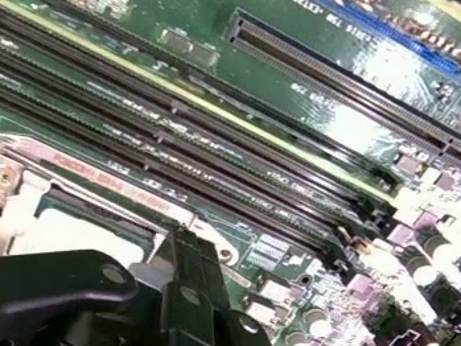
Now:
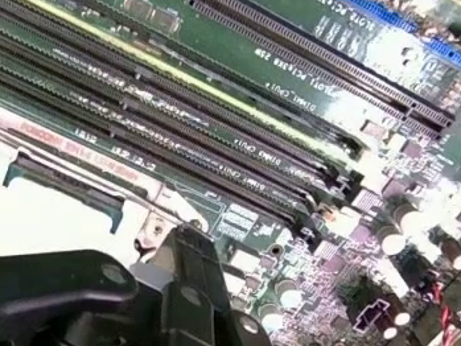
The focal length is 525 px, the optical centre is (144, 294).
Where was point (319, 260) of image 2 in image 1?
[348, 290]
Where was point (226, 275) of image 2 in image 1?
[254, 302]
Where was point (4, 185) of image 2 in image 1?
[35, 216]
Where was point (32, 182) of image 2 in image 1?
[63, 213]
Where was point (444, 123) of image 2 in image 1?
out of view
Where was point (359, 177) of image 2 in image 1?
[392, 210]
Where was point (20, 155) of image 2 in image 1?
[52, 186]
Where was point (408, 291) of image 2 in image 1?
[436, 319]
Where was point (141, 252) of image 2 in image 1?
hidden
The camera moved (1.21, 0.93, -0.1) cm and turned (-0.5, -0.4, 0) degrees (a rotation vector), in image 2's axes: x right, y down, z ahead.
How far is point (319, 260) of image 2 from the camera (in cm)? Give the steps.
Same point in image 1: (348, 290)
Lens distortion: small
Without the rotation = (348, 290) rotated by (0.5, 0.4, 0) degrees = (352, 285)
Disparity in x = 352 - 319 = 33 px
Pixels from centre = 352 - 144 = 208 px
Depth = (focal length * move right - pixels from centre * move ahead) / disparity = (525 * 1.21 - 208 * (-0.1)) / 33 = (635.25 - (-20.8)) / 33 = 656.05 / 33 = 19.9 cm
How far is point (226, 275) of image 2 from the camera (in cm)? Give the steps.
Same point in image 1: (254, 302)
Lens distortion: small
Without the rotation = (254, 302) rotated by (0.5, 0.4, 0) degrees = (258, 297)
Disparity in x = 258 - 226 = 32 px
Pixels from centre = 258 - 144 = 114 px
Depth = (focal length * move right - pixels from centre * move ahead) / disparity = (525 * 1.21 - 114 * (-0.1)) / 32 = (635.25 - (-11.4)) / 32 = 646.65 / 32 = 20.2 cm
